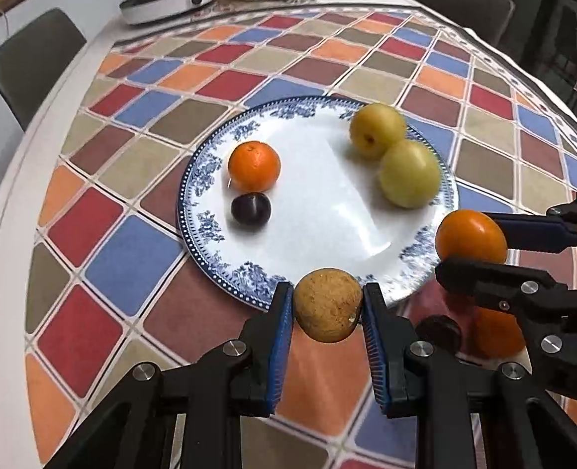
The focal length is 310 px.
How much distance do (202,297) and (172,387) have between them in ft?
0.41

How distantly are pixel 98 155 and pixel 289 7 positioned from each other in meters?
0.50

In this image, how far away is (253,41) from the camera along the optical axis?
40.8 cm

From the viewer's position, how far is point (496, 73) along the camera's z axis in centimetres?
36.6

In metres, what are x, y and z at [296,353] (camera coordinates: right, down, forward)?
(0.003, 0.071, 0.173)

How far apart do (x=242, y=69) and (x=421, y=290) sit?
335 millimetres

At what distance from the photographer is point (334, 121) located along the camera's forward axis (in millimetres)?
274

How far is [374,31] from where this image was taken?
0.43 m

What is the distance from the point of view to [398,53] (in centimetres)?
37.9

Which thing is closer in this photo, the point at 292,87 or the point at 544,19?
the point at 292,87

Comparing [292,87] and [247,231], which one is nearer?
[247,231]

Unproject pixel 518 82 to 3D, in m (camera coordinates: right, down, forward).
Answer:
(0.379, -0.254, 0.358)

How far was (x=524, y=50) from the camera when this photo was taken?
3.073 feet

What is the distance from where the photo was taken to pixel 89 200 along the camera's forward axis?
0.25m

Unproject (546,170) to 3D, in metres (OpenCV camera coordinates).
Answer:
(0.284, -0.068, 0.245)

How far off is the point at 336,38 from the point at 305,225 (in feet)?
1.18

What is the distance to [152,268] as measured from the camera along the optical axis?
0.21 metres

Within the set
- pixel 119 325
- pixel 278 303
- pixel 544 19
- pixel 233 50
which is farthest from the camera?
pixel 544 19

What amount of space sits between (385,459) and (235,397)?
0.13m

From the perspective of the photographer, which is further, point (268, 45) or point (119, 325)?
point (268, 45)

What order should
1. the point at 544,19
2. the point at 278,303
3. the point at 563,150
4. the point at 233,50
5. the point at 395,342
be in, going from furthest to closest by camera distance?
the point at 544,19 → the point at 233,50 → the point at 563,150 → the point at 278,303 → the point at 395,342

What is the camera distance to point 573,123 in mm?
298

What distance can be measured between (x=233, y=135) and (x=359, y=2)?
569 millimetres
